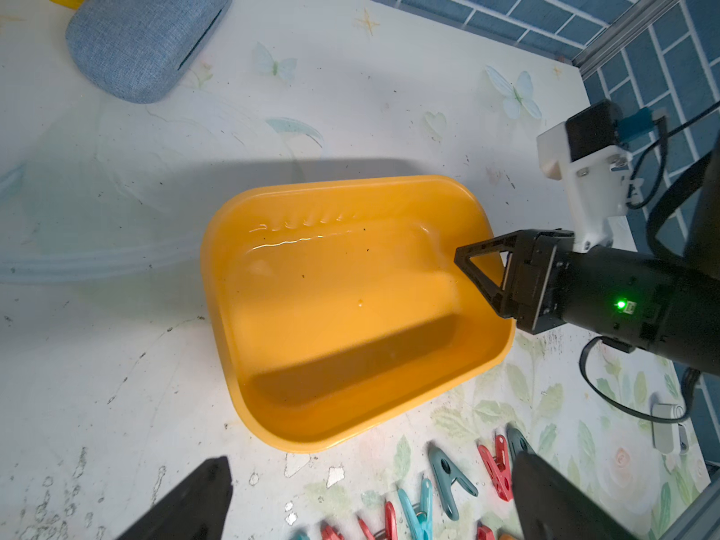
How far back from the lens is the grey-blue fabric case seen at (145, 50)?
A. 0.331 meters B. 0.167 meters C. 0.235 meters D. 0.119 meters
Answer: C
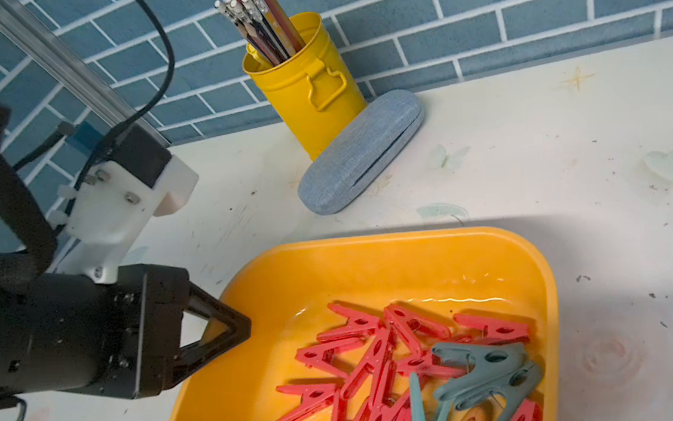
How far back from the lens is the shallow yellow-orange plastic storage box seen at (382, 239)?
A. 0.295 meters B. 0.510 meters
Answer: A
